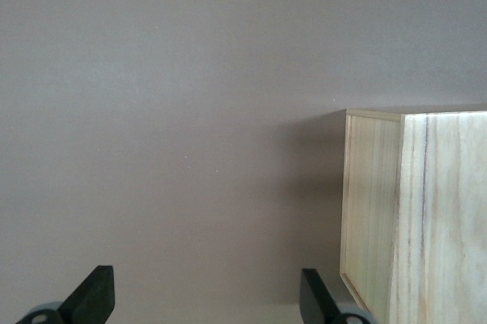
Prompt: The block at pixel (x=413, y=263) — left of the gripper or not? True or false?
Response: false

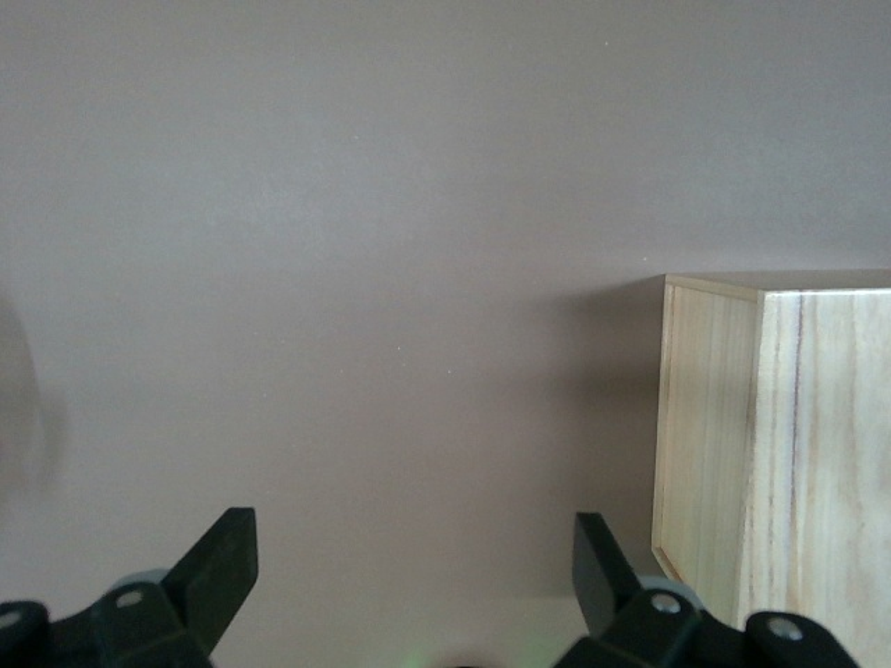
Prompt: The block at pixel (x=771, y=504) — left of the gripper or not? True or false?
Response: false

